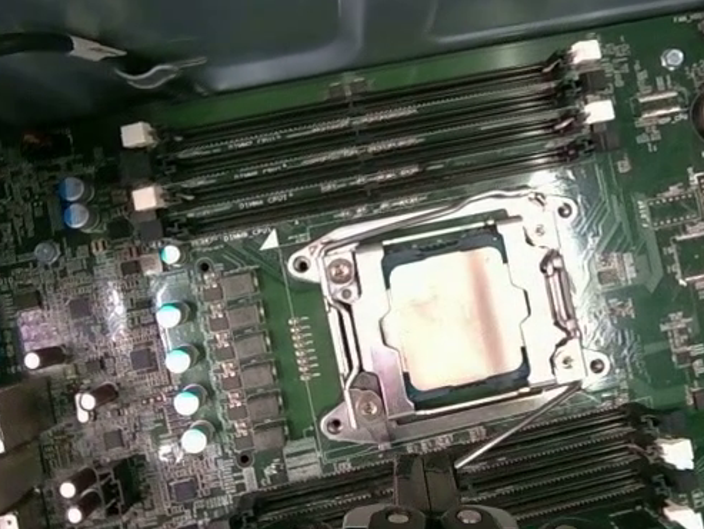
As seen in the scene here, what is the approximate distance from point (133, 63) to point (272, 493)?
14.3 centimetres

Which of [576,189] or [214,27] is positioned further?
[576,189]

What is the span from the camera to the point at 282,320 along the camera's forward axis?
0.196 metres

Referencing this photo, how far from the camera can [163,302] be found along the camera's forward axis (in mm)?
196

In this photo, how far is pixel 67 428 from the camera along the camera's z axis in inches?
7.69

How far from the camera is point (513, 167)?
195 millimetres

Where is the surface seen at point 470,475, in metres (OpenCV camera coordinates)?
(0.040, 0.071, 0.189)

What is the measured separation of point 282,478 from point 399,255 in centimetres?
8.6

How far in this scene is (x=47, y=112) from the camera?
18.1 cm

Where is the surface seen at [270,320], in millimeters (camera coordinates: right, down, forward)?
(-28, 19, 196)

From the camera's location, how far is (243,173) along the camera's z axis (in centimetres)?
19.6

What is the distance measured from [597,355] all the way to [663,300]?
0.032m

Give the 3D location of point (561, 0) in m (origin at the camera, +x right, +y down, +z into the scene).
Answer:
(0.068, -0.085, 0.176)

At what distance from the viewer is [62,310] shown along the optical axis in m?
0.196

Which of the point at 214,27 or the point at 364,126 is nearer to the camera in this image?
the point at 214,27

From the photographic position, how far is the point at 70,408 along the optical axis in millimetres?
195

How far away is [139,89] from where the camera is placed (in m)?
0.184

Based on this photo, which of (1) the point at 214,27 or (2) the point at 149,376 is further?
(2) the point at 149,376

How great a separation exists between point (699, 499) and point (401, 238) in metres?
0.144

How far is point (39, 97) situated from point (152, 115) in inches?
1.40

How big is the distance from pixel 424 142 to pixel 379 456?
0.110 meters
